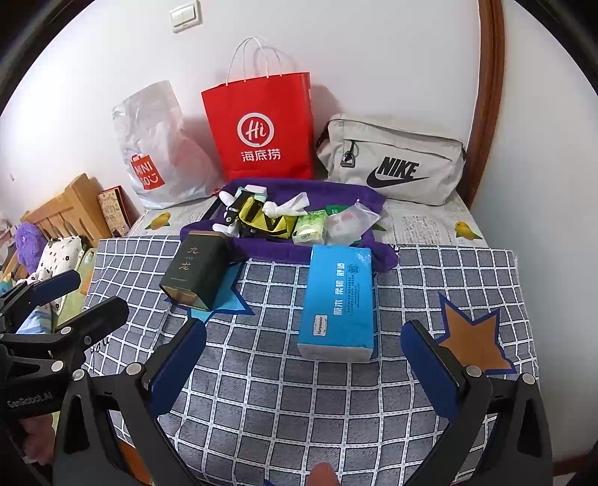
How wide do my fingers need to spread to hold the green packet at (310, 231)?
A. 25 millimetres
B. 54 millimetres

B. 54 millimetres

